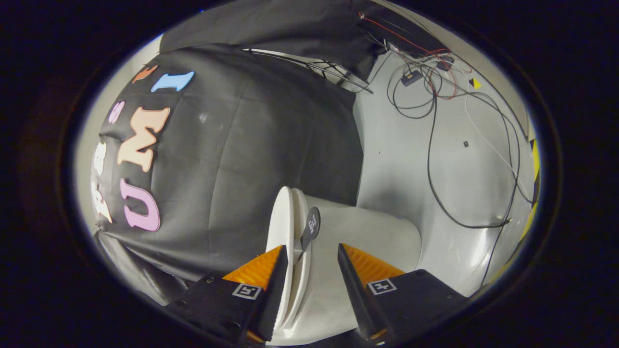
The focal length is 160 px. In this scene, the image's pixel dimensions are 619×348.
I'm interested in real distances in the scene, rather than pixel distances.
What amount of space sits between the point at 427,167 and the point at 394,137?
0.193 m

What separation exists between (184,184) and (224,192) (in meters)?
0.205

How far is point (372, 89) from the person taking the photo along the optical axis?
0.607 m

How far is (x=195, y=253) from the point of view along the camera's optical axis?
491mm

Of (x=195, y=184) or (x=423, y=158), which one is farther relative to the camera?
(x=195, y=184)

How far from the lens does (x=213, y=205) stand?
1.671 ft

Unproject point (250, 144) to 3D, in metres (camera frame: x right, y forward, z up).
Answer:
(-0.232, 0.523, 0.139)

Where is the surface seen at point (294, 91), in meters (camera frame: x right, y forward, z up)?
(-0.080, 0.551, 0.410)

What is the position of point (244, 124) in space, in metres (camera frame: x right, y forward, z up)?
(-0.259, 0.509, 0.227)

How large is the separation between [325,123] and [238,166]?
387mm

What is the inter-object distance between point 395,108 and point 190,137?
807mm

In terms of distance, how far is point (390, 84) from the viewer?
47.6cm

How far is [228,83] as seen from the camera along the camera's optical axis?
46.3 cm

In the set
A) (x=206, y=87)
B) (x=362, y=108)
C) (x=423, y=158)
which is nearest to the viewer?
(x=423, y=158)

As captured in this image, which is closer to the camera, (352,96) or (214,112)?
(214,112)

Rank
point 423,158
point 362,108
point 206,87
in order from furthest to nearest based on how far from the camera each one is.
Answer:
point 362,108 → point 206,87 → point 423,158

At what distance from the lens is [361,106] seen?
69.4 cm

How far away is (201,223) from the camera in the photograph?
50.1 centimetres

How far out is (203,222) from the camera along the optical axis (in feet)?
1.647

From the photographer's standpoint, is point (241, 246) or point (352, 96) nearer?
point (241, 246)

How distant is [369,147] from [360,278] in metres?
0.595

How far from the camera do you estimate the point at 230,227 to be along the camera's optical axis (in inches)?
20.97

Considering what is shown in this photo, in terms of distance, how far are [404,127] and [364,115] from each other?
0.971 feet
